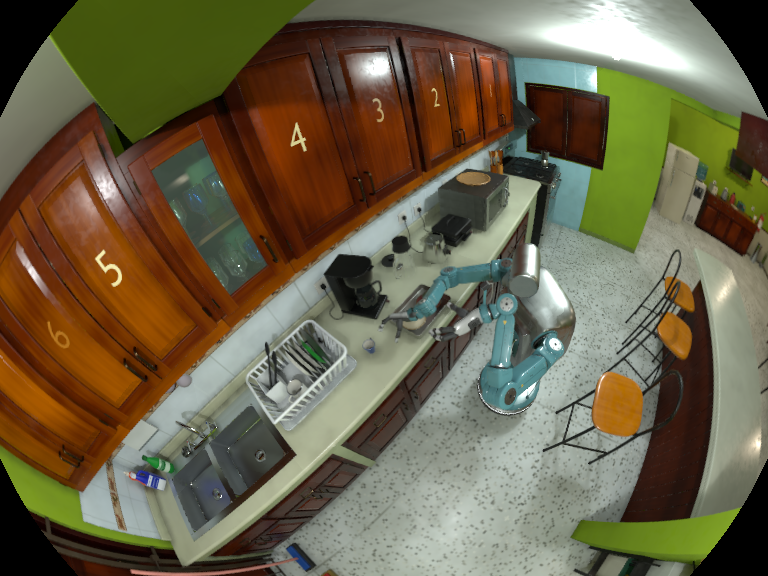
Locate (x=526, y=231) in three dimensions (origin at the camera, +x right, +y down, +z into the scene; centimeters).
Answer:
(150.1, -59.5, 233.2)

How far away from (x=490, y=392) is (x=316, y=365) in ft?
2.51

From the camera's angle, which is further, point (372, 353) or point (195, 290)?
point (372, 353)

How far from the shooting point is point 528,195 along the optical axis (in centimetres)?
200.7

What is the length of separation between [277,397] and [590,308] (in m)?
2.82

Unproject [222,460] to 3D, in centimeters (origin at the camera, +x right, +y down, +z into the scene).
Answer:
(-86.1, 92.0, 93.3)

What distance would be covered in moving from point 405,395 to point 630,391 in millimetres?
1356

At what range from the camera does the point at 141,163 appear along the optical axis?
0.37 metres

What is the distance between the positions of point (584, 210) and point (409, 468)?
3.66 m

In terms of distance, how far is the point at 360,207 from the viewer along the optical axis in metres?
1.00

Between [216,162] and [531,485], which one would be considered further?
[531,485]

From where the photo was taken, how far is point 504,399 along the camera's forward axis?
644 mm

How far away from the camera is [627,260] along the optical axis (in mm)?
2251

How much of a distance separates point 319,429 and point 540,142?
12.615 feet

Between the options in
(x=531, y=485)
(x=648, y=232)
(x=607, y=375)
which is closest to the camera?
(x=607, y=375)

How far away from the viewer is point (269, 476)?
828 mm

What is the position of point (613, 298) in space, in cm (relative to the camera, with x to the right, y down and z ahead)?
(253.0, 11.6, 197.8)

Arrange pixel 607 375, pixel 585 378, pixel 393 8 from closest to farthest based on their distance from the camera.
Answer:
pixel 393 8 < pixel 607 375 < pixel 585 378

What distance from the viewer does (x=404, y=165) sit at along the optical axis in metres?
1.09

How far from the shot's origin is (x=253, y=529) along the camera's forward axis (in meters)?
0.77

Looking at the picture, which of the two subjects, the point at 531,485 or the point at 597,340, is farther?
the point at 597,340

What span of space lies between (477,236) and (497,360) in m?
1.23

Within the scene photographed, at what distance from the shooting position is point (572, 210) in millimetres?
2729
